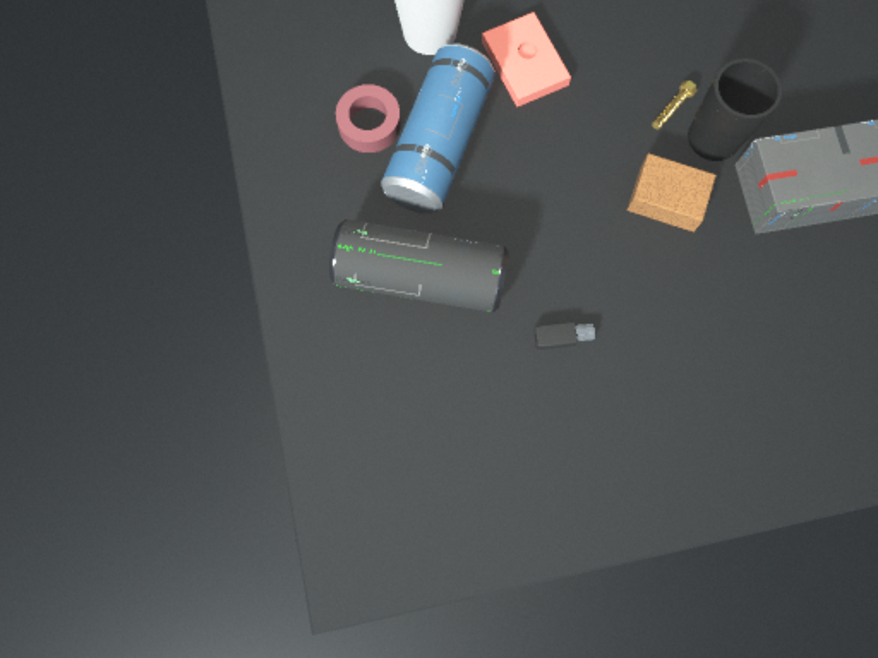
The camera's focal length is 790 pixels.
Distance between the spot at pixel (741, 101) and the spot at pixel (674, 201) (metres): 0.105 meters
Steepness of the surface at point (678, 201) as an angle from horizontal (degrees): 1°
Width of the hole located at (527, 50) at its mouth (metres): 0.017 meters
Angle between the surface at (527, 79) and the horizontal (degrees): 0°
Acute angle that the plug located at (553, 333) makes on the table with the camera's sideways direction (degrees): 6°
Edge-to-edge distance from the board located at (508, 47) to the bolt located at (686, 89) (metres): 0.080 meters
